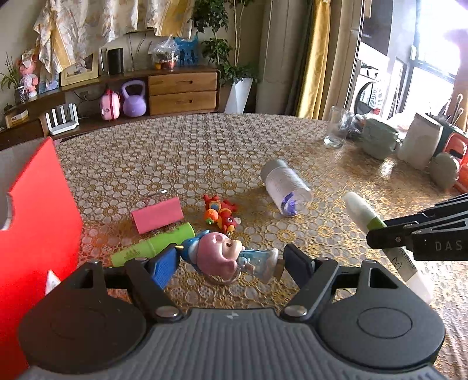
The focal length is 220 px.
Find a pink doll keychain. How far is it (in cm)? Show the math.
Pixel: (213, 253)
Endpoints: (176, 246), (275, 274)
Apparent size = √((275 − 176)² + (274 − 246)²) = 103 px
True size ≈ 6.7 cm
Depth = focal length × true size ÷ apparent size = 220 × 6.7 ÷ 103 = 14.3 cm
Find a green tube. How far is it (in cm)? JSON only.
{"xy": [148, 248], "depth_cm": 17.5}
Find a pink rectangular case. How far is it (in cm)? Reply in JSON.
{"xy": [150, 218], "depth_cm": 20.4}
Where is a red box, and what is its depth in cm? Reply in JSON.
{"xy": [46, 221], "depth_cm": 12.2}
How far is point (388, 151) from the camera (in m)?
0.384
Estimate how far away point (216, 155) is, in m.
0.348
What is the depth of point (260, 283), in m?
0.176
